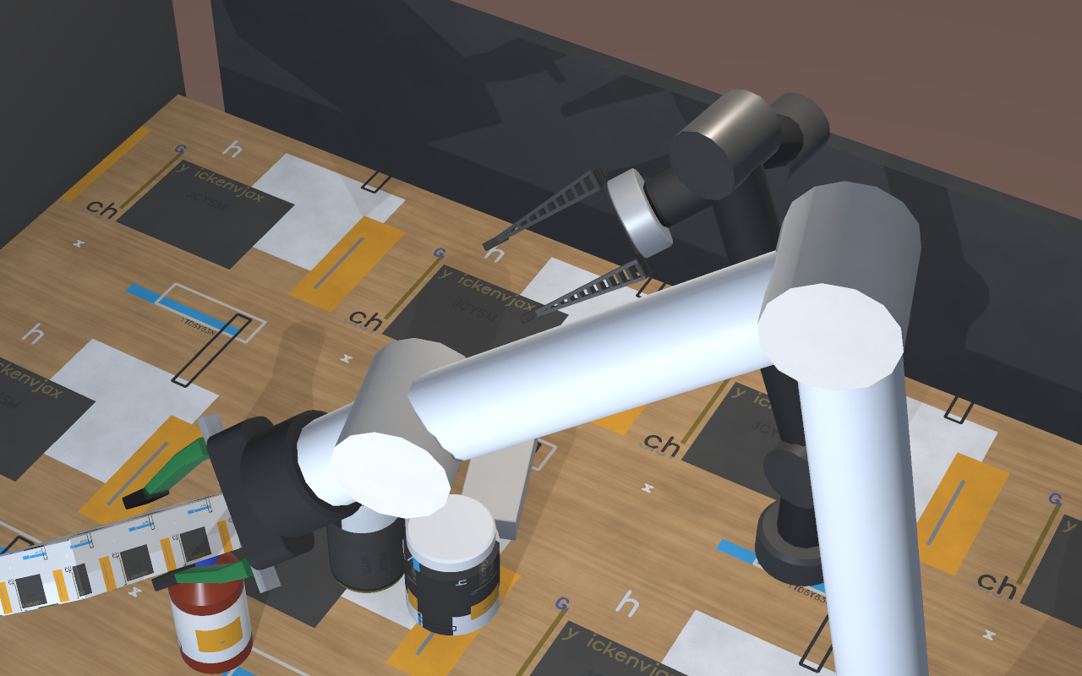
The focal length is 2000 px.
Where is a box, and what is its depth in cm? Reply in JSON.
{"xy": [115, 554], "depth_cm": 130.3}
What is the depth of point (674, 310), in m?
1.084
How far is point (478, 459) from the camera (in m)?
1.764
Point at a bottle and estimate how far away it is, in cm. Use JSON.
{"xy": [212, 621], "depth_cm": 158.1}
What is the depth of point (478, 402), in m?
1.163
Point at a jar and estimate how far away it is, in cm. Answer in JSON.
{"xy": [452, 567], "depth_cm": 159.3}
